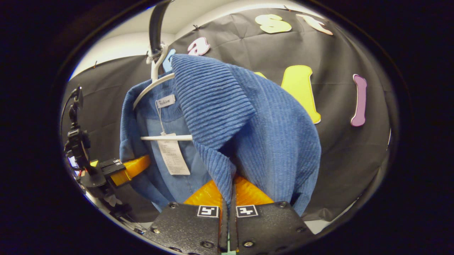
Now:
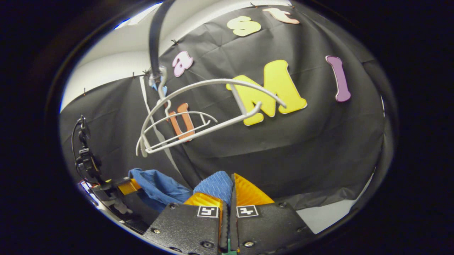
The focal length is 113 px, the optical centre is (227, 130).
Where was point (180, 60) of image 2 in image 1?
[196, 45]
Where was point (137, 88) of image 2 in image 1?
[147, 67]
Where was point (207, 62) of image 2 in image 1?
[224, 52]
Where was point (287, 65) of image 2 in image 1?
[311, 73]
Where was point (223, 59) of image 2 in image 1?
[242, 52]
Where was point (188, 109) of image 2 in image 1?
hidden
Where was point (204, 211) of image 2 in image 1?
on the gripper
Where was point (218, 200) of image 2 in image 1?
on the gripper
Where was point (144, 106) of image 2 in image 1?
hidden
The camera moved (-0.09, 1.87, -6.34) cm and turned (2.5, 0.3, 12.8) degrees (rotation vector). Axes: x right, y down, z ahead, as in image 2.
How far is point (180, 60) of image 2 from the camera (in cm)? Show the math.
Same point in image 1: (196, 45)
Lens distortion: too large to triangulate
Depth ≈ 65.3 cm
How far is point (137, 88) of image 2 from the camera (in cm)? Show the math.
Same point in image 1: (147, 67)
Lens distortion: too large to triangulate
Depth ≈ 80.1 cm
